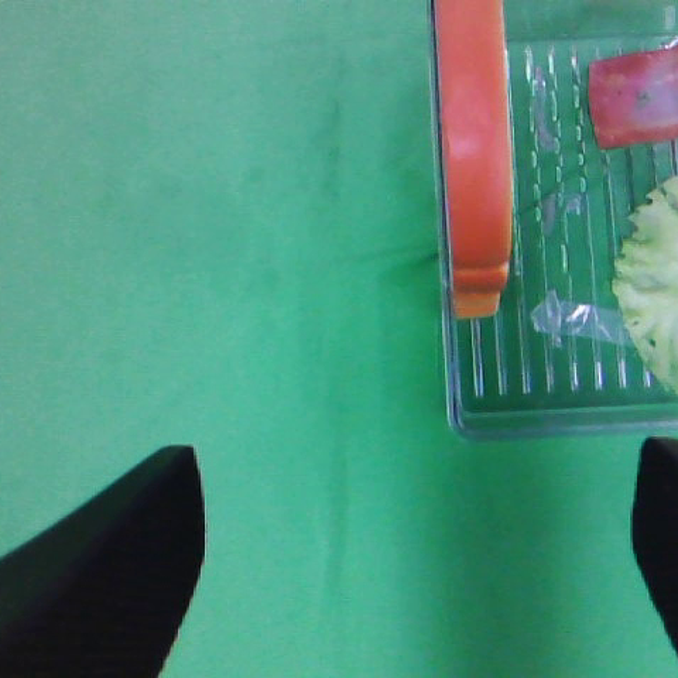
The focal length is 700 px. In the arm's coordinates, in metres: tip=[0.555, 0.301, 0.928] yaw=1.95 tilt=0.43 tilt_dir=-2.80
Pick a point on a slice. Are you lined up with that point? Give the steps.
Slice: at (660, 95)
Spot straight below the gripper: (397, 407)
Offset right in the image ≈ 0.122 m
Offset up in the image ≈ 0.149 m
Image right, in the arm's axes = (cos(yaw), sin(yaw)) = (cos(1.95), sin(1.95)) = (-0.370, 0.929)
Image up, in the arm's axes = (-sin(yaw), cos(yaw)) = (-0.929, -0.370)
Move = offset right × image right + offset up × image up = 0.122 × (-0.370, 0.929) + 0.149 × (-0.929, -0.370) = (-0.184, 0.058) m
Target = tip + move = (0.555, 0.301) + (-0.184, 0.058) = (0.371, 0.359) m
Distance to move = √((-0.184)² + 0.058²) = 0.193 m
Lined up (within 0.02 m)? 0.193 ≥ 0.02, so no
